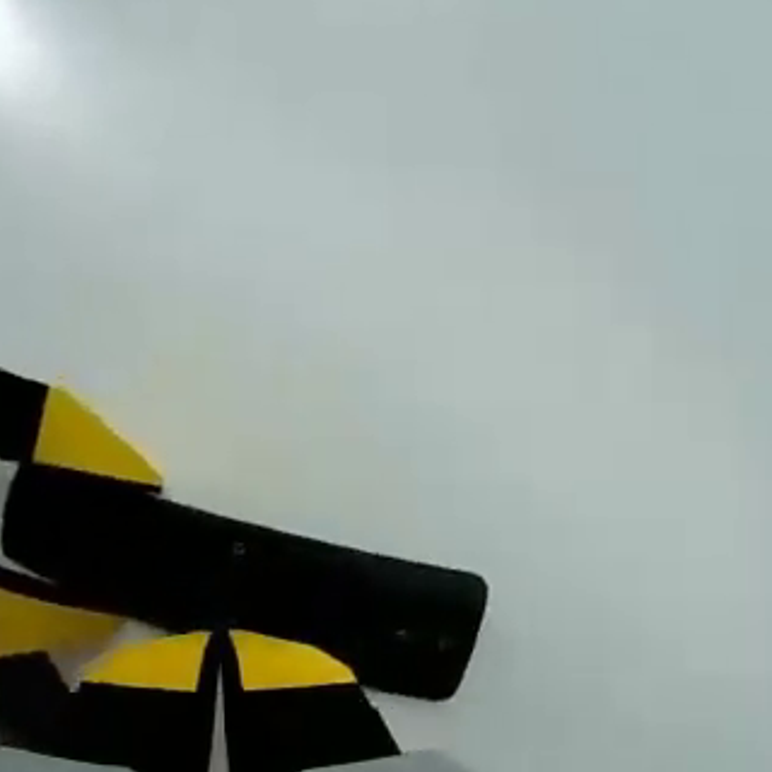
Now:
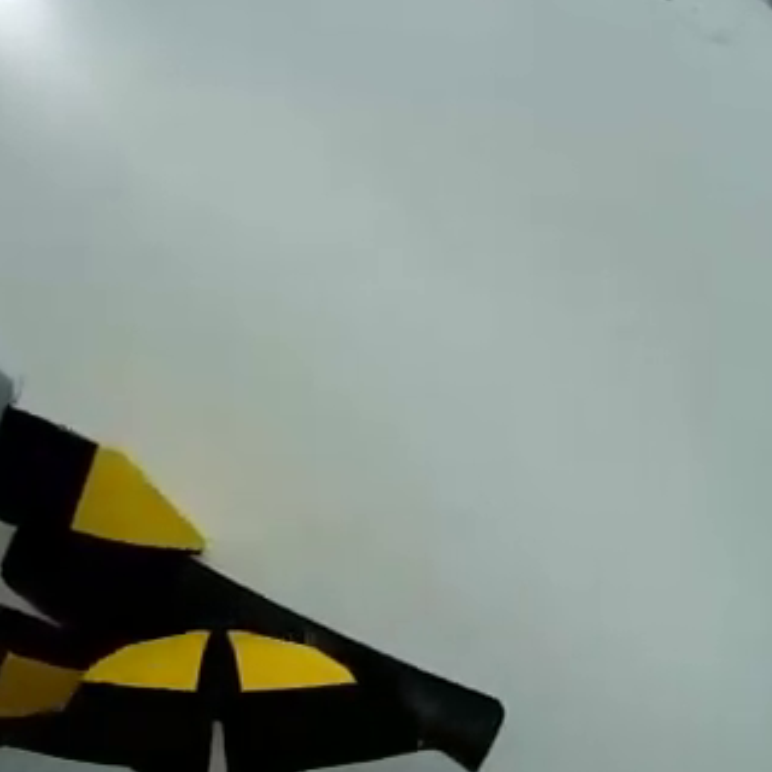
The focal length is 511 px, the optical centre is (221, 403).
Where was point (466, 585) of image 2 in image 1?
[441, 505]
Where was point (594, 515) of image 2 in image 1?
[567, 426]
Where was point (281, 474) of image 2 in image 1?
[250, 416]
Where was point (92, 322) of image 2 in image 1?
[77, 307]
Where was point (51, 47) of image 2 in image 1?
[26, 74]
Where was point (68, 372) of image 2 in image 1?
[59, 353]
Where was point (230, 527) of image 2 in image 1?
[208, 470]
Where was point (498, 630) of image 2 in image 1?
[480, 549]
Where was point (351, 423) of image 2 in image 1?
[311, 363]
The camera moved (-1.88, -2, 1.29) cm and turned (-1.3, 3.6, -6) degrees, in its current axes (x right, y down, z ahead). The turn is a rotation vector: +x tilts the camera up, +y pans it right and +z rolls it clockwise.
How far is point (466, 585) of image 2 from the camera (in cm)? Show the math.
In image 1: (441, 505)
Lens distortion: too large to triangulate
Estimated depth ≈ 12.9 cm
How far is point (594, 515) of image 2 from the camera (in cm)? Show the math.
In image 1: (567, 426)
Lens distortion: too large to triangulate
Estimated depth ≈ 12.5 cm
